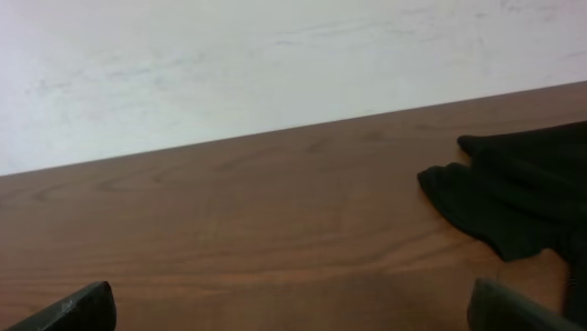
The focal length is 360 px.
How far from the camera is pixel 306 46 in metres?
0.559

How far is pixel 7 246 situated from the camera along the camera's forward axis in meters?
0.458

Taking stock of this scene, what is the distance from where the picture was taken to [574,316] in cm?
23.5

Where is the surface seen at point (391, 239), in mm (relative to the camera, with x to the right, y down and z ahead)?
(93, 71, 343)

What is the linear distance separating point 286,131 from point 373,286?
1.187ft

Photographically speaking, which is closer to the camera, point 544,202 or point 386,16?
point 544,202

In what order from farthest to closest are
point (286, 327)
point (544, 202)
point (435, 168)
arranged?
point (435, 168) > point (544, 202) > point (286, 327)

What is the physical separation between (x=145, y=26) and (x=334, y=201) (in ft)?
1.282

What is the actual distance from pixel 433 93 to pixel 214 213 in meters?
0.401

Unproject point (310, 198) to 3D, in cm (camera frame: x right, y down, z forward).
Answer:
(2.0, 3.9, 42.8)

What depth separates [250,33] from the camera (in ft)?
1.805

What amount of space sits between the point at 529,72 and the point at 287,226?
0.476 meters

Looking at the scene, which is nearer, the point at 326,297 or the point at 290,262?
the point at 326,297

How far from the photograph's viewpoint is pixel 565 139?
0.419m

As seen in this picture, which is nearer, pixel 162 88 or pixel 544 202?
pixel 544 202

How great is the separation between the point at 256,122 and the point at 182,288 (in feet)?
1.123

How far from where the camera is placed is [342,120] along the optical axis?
61.5cm

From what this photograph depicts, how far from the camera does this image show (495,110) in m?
0.545

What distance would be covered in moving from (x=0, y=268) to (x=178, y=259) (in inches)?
9.17

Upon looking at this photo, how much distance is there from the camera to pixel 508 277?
0.280 metres

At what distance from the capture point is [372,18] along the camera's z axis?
0.540m

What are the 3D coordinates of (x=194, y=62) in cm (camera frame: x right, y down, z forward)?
(-15.6, -16.1, 57.0)

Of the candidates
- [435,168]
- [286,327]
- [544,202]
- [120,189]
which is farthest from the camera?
[120,189]
